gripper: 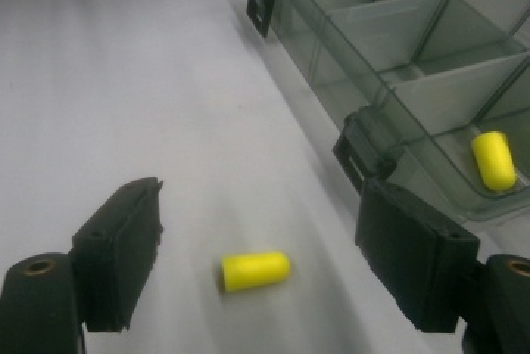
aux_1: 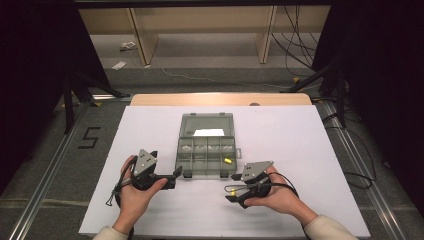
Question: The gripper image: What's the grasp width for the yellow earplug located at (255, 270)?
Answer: 1.2 centimetres

